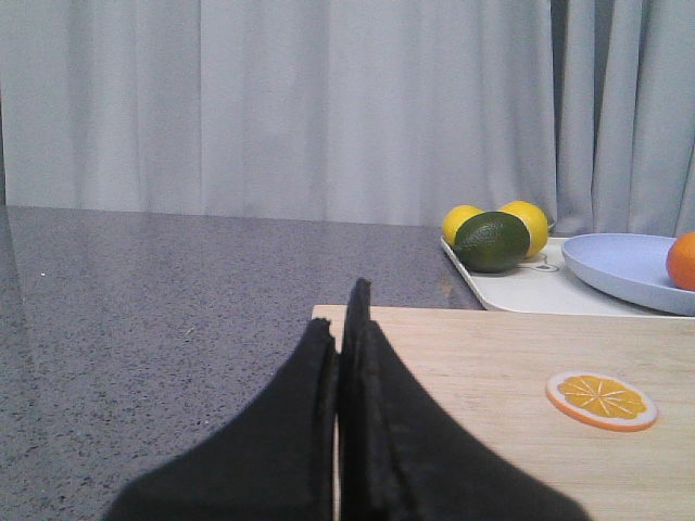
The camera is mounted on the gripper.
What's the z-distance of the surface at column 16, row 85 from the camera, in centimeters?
I'd say 73.3 centimeters.
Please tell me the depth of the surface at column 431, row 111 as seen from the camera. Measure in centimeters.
Roughly 75.9 centimeters.
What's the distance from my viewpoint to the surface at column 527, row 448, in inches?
It's about 10.4 inches away.
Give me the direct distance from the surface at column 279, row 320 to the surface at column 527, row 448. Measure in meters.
Close to 0.227 meters.
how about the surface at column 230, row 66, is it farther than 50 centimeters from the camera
yes
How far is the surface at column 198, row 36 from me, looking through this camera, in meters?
Close to 0.720 meters.
